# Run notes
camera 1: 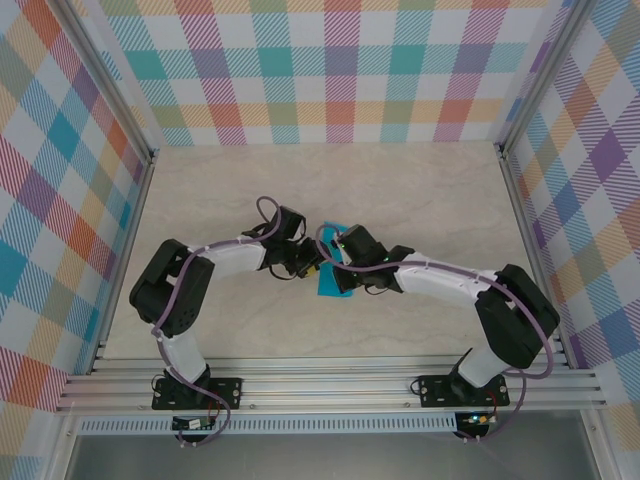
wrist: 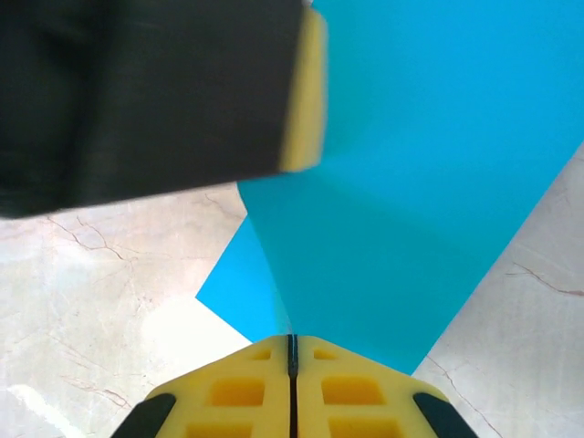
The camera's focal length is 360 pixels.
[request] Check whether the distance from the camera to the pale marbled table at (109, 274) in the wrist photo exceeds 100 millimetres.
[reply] yes
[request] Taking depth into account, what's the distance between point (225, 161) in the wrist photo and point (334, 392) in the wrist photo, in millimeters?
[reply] 50
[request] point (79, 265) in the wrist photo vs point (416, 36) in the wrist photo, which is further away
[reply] point (79, 265) in the wrist photo
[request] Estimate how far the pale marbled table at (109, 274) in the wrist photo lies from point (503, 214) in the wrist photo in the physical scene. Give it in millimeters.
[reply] 179
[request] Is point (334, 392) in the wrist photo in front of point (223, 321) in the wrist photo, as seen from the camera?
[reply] yes
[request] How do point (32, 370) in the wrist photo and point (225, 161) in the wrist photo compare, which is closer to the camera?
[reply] point (225, 161) in the wrist photo
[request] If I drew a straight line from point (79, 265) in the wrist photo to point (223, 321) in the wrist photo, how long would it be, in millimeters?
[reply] 85
